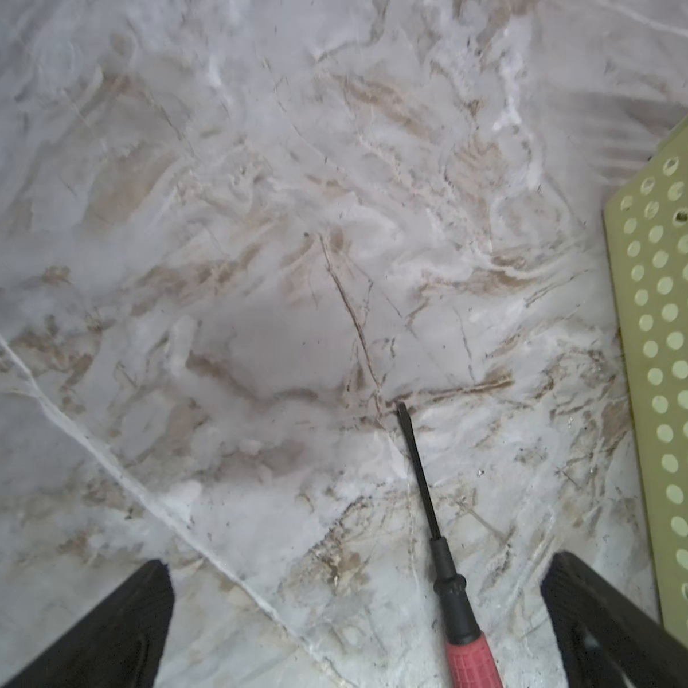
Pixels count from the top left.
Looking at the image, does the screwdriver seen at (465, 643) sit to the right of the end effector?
Yes
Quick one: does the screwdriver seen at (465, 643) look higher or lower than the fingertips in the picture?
Lower
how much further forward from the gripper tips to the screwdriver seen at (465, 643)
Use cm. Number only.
3.8
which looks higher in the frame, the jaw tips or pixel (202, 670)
The jaw tips
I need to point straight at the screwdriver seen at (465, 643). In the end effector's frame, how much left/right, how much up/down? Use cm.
right: 4.8, then down: 10.3
